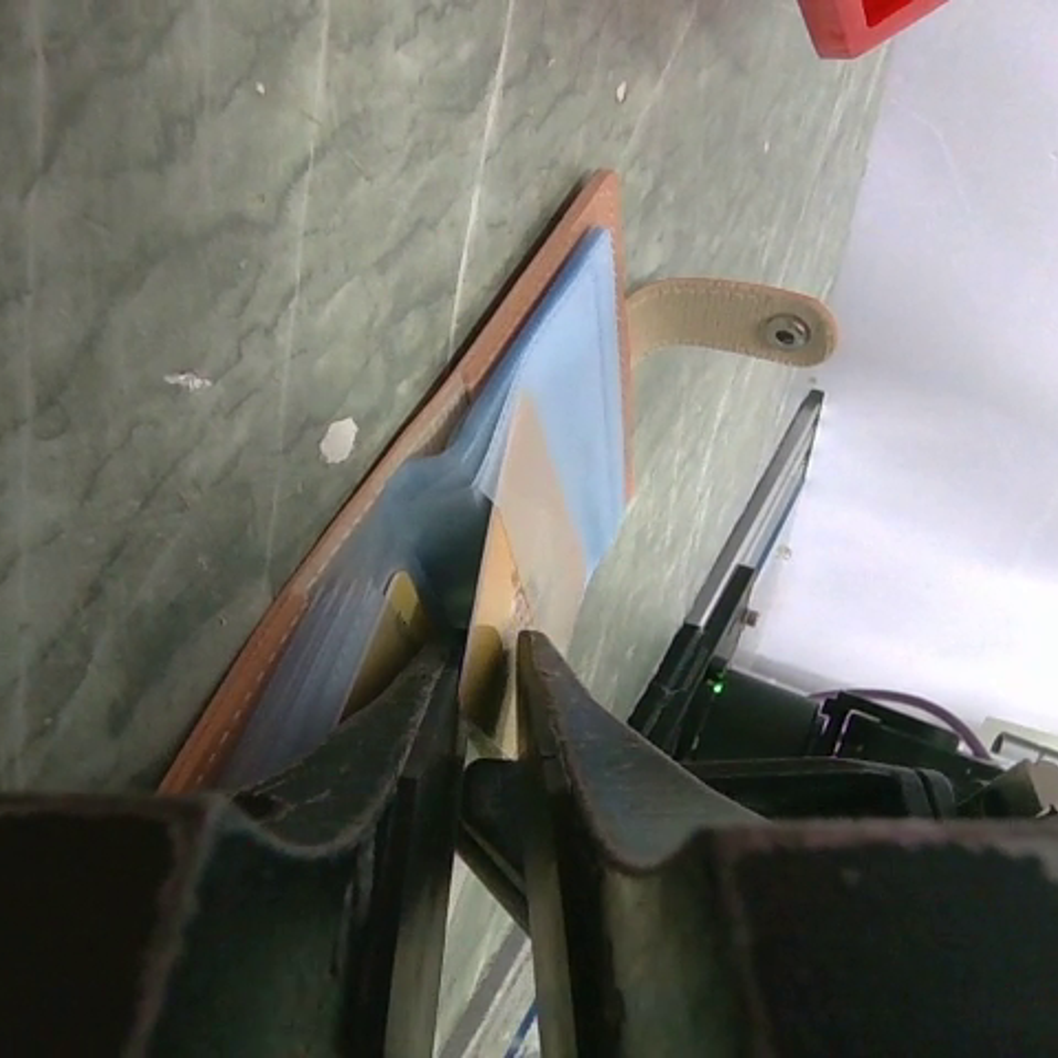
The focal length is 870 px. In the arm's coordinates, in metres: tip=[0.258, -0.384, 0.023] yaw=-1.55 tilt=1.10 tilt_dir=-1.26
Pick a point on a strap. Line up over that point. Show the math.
Strap: at (754, 320)
Spot straight below the gripper: (498, 643)
Error right in the image ~ 0.100 m
Error up in the image ~ 0.026 m
Image right, in the arm's axes = (cos(yaw), sin(yaw)) = (cos(-1.55), sin(-1.55)) = (0.021, -1.000)
Image up, in the arm's axes = (-sin(yaw), cos(yaw)) = (1.000, 0.021)
Move = error right * image right + error up * image up = 0.100 * (0.021, -1.000) + 0.026 * (1.000, 0.021) = (0.028, -0.099) m
Goal = tip + move = (0.258, -0.384) + (0.028, -0.099) = (0.286, -0.483) m
Length of the move = sqrt(0.028**2 + (-0.099)**2) = 0.103 m
Lined up before moving (within 0.02 m)? 0.103 >= 0.02, so no
